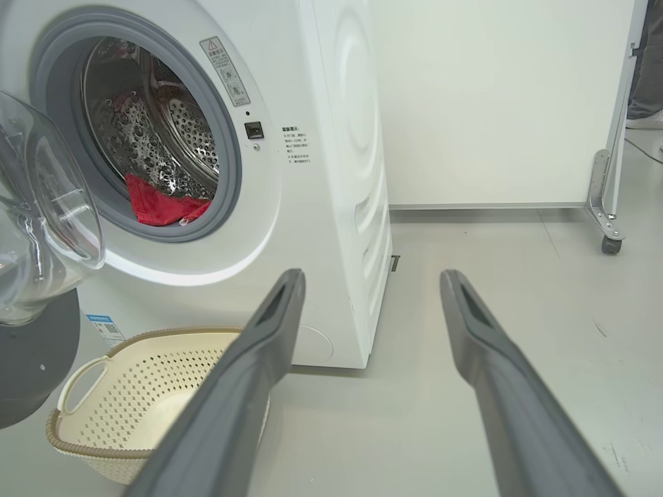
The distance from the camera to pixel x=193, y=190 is 69.6cm.
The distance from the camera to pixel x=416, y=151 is 98.9cm.
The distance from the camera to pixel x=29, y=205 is 33.1cm.
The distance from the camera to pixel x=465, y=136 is 93.8cm.
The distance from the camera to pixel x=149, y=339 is 63.2cm.
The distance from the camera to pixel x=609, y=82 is 79.4cm.
